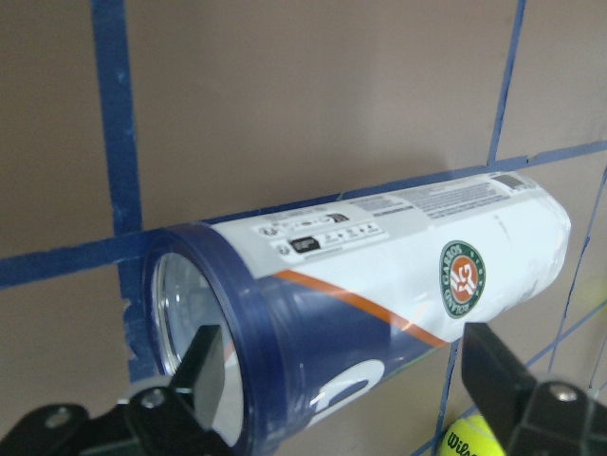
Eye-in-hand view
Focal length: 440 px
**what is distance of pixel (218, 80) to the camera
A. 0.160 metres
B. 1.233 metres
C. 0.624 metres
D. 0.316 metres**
A

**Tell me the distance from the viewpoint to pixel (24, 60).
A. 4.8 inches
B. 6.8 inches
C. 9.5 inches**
A

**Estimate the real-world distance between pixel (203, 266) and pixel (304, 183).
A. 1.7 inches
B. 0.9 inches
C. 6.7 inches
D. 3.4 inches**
D

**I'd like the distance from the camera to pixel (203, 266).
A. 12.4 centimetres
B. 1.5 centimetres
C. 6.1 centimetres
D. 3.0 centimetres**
A

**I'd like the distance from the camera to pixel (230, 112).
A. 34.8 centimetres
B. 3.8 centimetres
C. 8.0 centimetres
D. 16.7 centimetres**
D

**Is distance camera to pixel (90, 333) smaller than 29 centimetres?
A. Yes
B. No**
A

